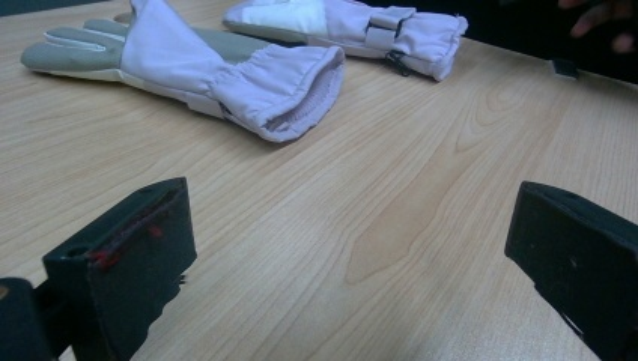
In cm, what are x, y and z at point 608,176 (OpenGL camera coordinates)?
(18.5, 0.2, -20.5)

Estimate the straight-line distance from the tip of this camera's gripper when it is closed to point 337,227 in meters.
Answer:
0.050

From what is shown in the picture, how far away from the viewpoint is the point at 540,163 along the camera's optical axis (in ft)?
0.695

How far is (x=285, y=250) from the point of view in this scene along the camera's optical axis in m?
0.148

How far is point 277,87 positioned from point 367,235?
114mm

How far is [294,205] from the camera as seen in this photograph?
0.169 meters

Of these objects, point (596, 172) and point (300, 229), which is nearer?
point (300, 229)

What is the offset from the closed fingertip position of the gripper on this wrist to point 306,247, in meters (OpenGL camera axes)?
(-0.016, -0.024, -0.037)

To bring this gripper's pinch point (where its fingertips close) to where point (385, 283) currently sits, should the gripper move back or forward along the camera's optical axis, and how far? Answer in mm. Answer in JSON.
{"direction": "forward", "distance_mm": 26}

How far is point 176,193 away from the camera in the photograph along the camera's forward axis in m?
0.081

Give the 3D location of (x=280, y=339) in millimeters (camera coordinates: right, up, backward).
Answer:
(-13, -58, -118)

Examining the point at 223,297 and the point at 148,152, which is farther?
the point at 148,152

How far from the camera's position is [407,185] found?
0.187 meters

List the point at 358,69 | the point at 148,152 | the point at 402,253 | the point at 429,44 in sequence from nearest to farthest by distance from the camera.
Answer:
the point at 402,253 < the point at 148,152 < the point at 429,44 < the point at 358,69

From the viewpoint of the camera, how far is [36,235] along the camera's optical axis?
145mm

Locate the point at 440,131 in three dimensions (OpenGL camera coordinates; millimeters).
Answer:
(88, 35, -234)

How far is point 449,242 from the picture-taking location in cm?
15.7

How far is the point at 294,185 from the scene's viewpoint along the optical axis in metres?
0.180

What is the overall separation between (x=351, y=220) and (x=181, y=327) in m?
0.088

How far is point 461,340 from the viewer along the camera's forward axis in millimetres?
121

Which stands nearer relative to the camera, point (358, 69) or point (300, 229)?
point (300, 229)

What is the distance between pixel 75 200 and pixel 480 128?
0.848 feet

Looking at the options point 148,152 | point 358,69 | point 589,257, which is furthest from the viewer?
point 358,69

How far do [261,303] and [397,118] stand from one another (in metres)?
0.171

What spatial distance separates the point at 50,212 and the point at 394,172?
181 millimetres

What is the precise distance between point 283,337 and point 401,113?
0.610 feet

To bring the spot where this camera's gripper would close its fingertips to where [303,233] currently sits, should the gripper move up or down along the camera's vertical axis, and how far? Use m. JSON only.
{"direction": "down", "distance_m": 0.019}
